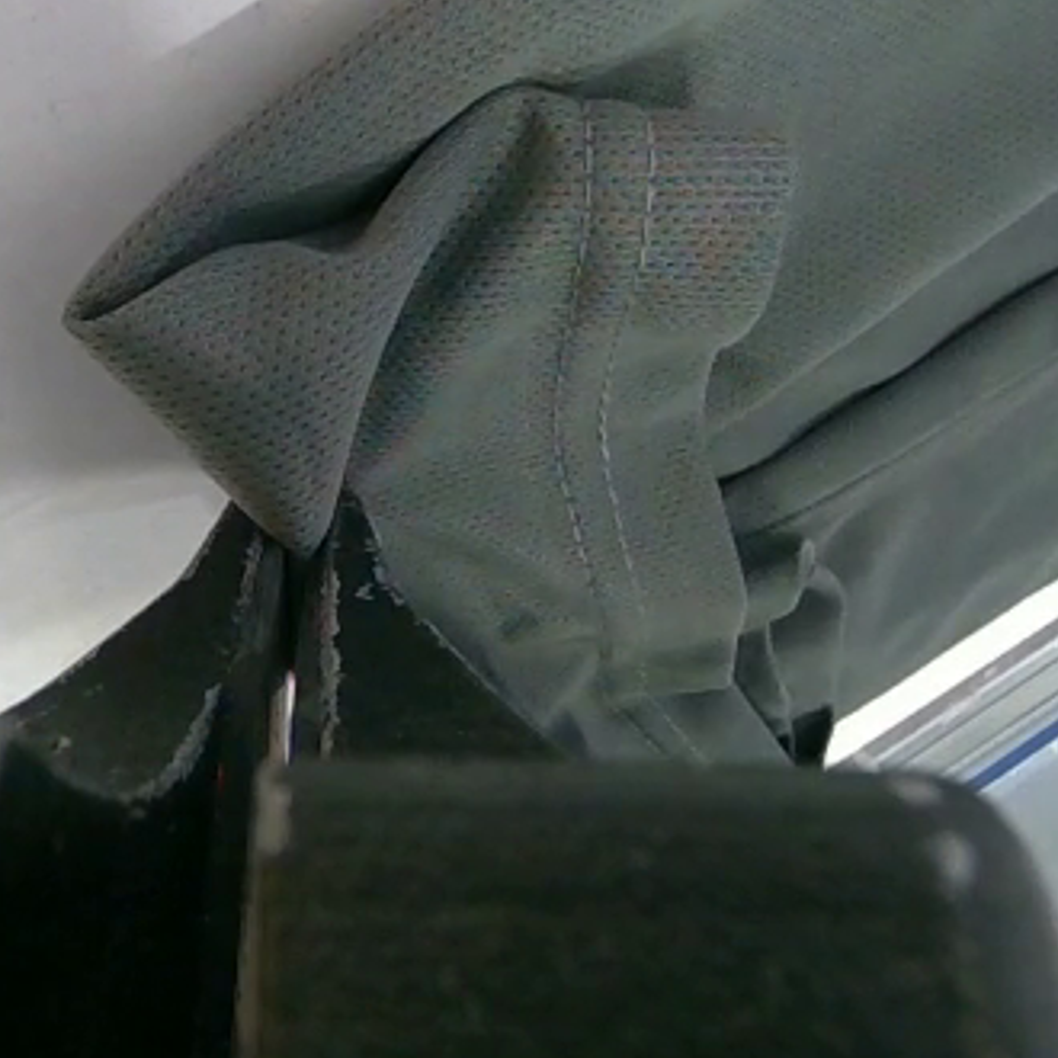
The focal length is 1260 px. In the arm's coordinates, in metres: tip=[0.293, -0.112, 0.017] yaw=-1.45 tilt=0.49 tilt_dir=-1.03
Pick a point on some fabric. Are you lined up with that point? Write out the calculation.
Fabric: at (860, 209)
Where the gripper would land: (274, 452)
Offset right in the image ≈ 0.081 m
Offset up in the image ≈ 0.019 m
Image right, in the arm's axes = (cos(yaw), sin(yaw)) = (cos(-1.45), sin(-1.45)) = (0.121, -0.993)
Image up, in the arm's axes = (-sin(yaw), cos(yaw)) = (0.993, 0.121)
Move = offset right × image right + offset up × image up = 0.081 × (0.121, -0.993) + 0.019 × (0.993, 0.121) = (0.029, -0.078) m
Target = tip + move = (0.293, -0.112) + (0.029, -0.078) = (0.322, -0.190) m
Distance to move = √(0.029² + (-0.078)²) = 0.083 m
Lined up (within 0.02 m)? 0.083 ≥ 0.02, so no
